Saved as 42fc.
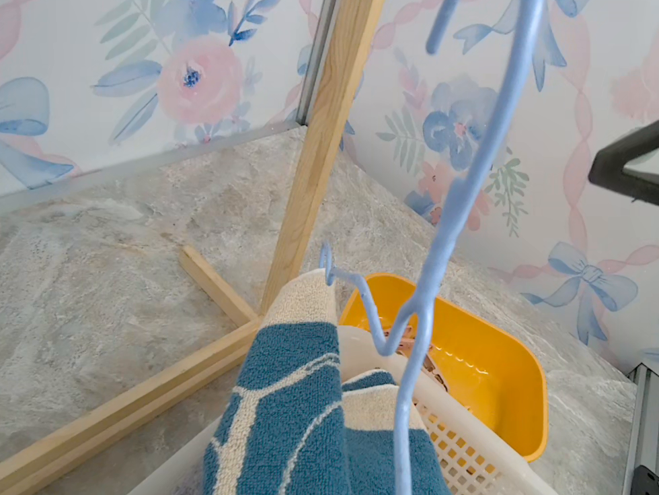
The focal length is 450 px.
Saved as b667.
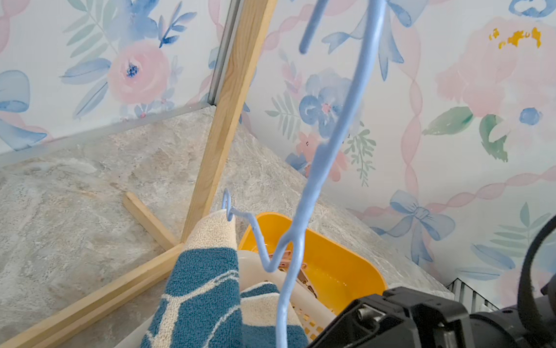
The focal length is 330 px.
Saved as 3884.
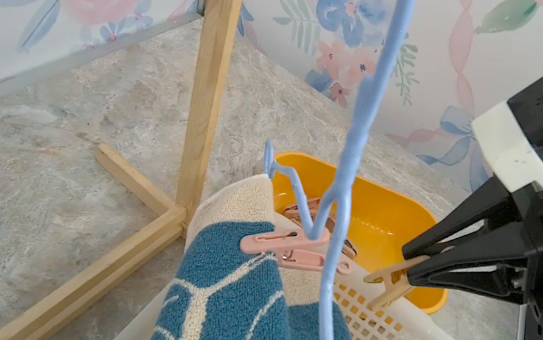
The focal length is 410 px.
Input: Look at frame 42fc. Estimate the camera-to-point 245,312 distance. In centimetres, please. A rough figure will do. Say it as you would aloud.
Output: Forty-nine centimetres
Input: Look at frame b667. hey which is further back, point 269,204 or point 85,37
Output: Point 269,204
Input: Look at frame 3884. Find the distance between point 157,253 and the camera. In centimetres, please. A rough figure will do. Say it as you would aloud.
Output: Forty-six centimetres
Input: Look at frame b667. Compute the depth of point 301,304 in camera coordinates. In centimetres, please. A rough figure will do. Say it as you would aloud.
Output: Thirty-eight centimetres
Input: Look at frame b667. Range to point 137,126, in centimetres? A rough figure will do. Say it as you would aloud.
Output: Sixty-eight centimetres
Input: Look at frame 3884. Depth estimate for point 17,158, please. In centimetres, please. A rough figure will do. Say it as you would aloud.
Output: Fifty centimetres
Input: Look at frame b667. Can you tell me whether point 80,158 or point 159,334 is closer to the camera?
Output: Point 159,334
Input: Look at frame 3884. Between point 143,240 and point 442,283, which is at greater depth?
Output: Point 143,240
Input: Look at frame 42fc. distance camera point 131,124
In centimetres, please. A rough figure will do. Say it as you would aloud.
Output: Sixty-five centimetres
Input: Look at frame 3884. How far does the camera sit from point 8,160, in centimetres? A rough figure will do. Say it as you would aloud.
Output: Fifty centimetres
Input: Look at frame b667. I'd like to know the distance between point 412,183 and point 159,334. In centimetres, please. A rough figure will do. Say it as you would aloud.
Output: Sixty-five centimetres
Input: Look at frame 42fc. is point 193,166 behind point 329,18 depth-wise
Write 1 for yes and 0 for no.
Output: 0
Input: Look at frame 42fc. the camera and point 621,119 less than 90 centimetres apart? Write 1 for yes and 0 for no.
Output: 1
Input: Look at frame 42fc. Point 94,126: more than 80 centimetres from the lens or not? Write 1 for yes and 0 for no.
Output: 0
